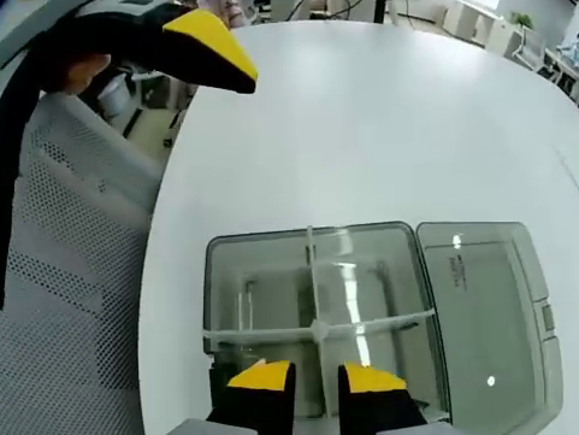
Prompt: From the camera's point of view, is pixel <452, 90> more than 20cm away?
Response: yes

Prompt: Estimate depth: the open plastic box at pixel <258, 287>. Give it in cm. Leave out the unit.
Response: 16.5

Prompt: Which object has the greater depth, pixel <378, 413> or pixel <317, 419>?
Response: pixel <317, 419>

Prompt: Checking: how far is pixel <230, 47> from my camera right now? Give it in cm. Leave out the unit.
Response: 7.4

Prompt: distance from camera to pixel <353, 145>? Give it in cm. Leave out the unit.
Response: 23.1

